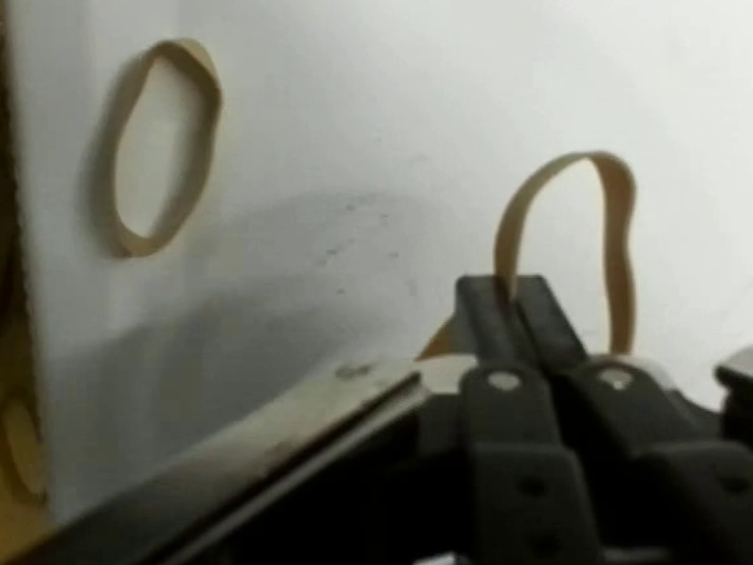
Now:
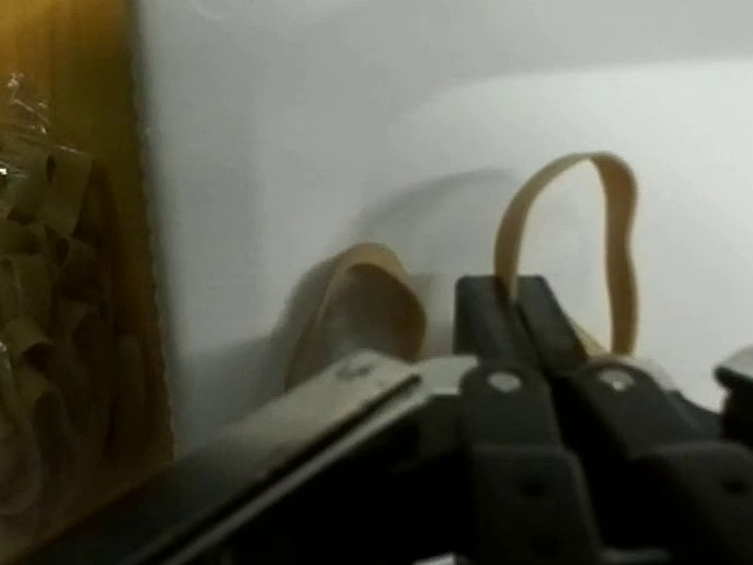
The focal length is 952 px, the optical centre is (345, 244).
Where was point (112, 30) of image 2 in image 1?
out of view
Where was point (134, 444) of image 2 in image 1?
hidden
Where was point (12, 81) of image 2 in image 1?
out of view
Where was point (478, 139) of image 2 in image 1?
out of view
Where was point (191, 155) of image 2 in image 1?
out of view
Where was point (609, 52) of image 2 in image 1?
out of view
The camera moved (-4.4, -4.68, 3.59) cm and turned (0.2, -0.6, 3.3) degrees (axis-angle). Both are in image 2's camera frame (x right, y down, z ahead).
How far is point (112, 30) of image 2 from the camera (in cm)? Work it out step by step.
Match in image 1: out of view, so can't triangulate
Depth ~ 34.3 cm
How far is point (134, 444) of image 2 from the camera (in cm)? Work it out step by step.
Match in image 1: hidden, so can't triangulate
Depth ~ 38.0 cm
